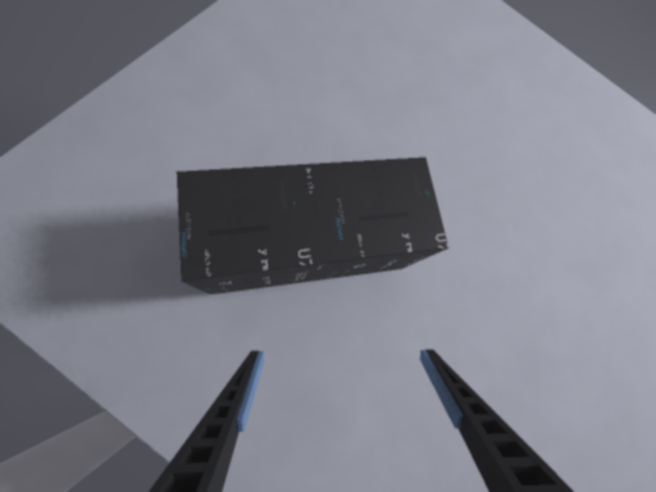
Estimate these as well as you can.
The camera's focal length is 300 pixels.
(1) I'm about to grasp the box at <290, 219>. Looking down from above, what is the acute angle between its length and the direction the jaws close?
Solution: 9 degrees
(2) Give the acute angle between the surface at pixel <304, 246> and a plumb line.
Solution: 90 degrees
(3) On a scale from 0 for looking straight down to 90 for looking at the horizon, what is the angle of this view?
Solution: 17 degrees
